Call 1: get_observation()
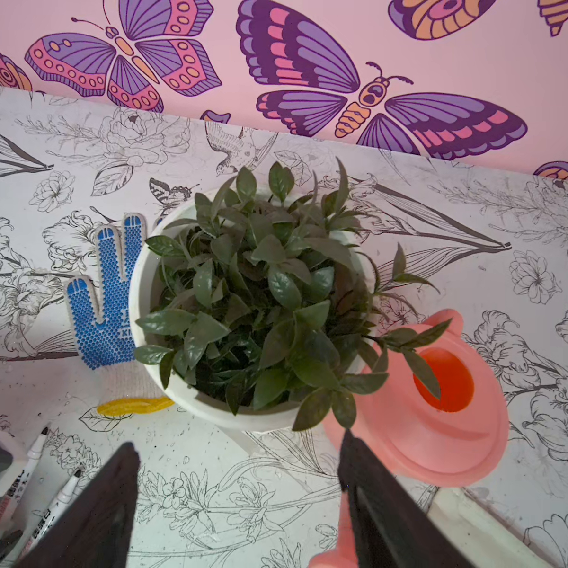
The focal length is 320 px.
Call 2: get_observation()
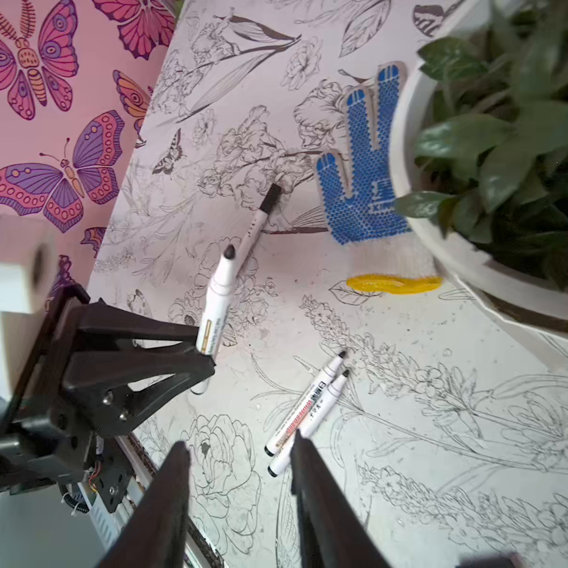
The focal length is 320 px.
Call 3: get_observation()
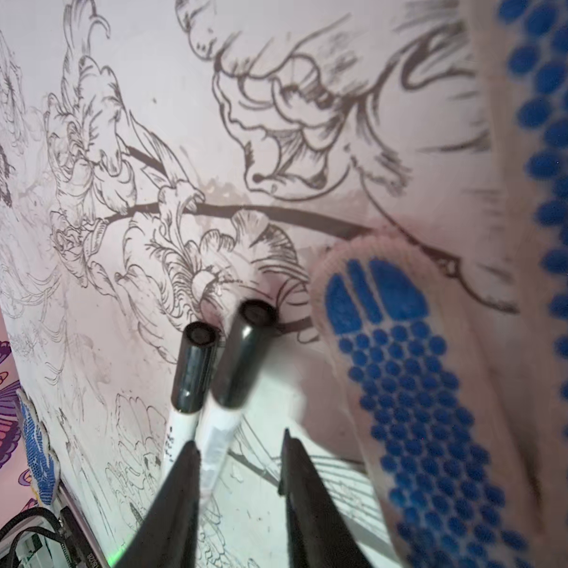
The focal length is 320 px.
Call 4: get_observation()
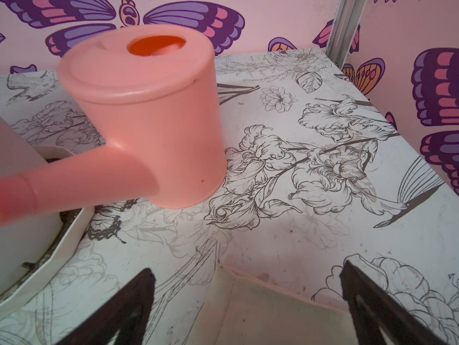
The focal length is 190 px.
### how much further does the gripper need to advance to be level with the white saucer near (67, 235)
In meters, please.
approx. 0.06 m

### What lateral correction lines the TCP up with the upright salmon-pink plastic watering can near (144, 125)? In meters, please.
left: 0.06 m

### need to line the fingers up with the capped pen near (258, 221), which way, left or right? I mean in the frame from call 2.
right

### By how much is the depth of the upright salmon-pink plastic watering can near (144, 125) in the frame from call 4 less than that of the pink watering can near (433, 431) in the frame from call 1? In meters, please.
0.08 m

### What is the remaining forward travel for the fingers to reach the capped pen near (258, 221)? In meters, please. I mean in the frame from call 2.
approx. 0.32 m

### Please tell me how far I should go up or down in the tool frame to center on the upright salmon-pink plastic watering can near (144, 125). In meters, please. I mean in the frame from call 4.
up: 0.06 m

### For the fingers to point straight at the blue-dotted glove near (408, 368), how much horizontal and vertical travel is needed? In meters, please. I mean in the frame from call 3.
right: 0.04 m and up: 0.04 m

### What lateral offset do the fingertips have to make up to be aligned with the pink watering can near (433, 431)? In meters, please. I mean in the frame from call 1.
right: 0.12 m

